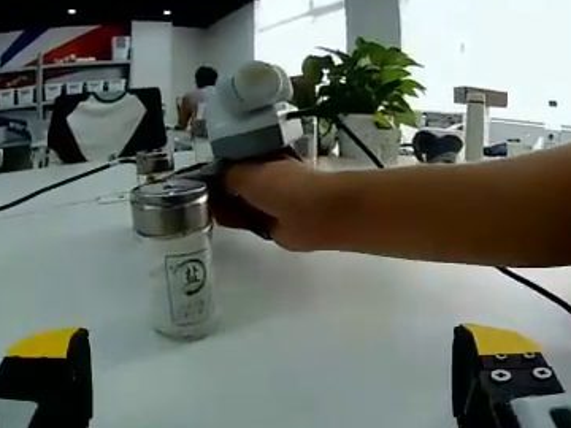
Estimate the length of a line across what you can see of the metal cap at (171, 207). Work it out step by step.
True size ≈ 4.1 cm
Edge pixels: (131, 213), (207, 202)
Size in pixels = √((207 - 131)² + (213 - 202)²) = 77 px
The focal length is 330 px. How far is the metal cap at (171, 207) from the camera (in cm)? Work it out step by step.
Depth = focal length × true size / size in pixels = 330 × 4.1 / 77 = 17.6 cm
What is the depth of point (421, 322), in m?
0.186
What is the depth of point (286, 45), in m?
3.728
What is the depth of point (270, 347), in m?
0.172
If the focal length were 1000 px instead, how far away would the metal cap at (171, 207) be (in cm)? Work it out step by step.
Depth = focal length × true size / size in pixels = 1000 × 4.1 / 77 = 53.2 cm
